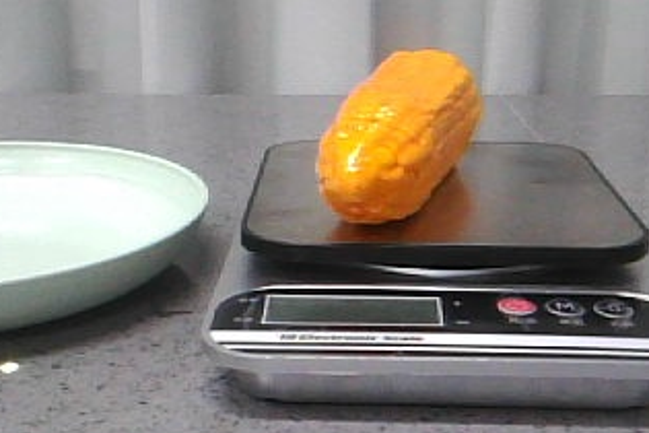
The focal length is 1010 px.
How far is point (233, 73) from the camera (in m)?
0.822
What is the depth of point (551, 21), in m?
0.787
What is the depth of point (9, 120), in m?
0.778
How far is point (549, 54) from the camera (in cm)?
80.0
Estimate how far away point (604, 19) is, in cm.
81.0
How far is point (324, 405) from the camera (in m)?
0.293
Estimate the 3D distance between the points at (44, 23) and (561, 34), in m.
0.401
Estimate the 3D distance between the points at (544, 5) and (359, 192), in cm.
54.9
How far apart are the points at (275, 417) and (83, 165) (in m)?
0.231
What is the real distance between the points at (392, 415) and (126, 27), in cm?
61.1
